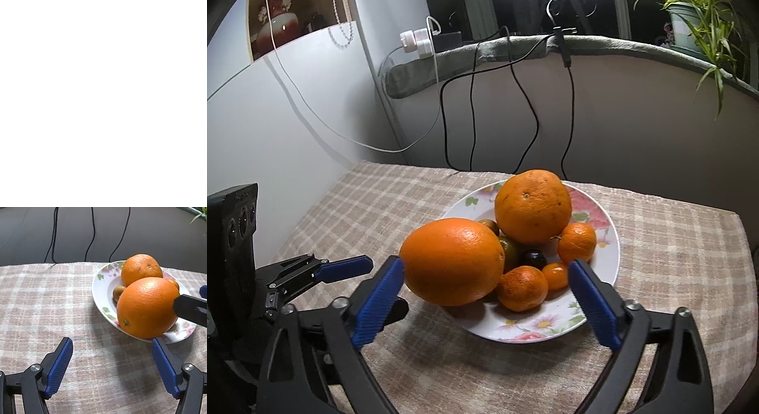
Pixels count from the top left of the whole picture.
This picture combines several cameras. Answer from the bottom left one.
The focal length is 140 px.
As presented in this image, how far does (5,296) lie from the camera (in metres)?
0.196

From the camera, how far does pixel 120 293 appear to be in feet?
0.669

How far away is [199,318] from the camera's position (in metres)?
0.083

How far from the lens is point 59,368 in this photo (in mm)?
84

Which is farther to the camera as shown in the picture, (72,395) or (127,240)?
(127,240)

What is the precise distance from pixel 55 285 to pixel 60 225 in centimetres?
22.0

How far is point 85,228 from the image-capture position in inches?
13.85

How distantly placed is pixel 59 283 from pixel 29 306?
0.070 meters

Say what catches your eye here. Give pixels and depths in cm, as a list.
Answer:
- large orange (147, 307): 11.8 cm
- white flowered plate (101, 287): 20.7 cm
- checked tablecloth (12, 310): 18.3 cm

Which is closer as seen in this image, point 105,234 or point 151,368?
point 151,368

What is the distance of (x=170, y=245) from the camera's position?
1.409 feet

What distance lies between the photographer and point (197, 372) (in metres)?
0.064

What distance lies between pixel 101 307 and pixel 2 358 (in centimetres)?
14.6

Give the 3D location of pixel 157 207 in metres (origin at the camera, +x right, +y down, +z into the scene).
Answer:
(0.157, -0.309, 0.318)

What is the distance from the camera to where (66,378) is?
0.463 ft

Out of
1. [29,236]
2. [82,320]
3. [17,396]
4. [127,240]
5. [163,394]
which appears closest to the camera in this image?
[17,396]

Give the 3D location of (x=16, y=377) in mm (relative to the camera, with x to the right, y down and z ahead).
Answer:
(-54, 41, 68)

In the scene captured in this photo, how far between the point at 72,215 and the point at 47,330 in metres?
0.315
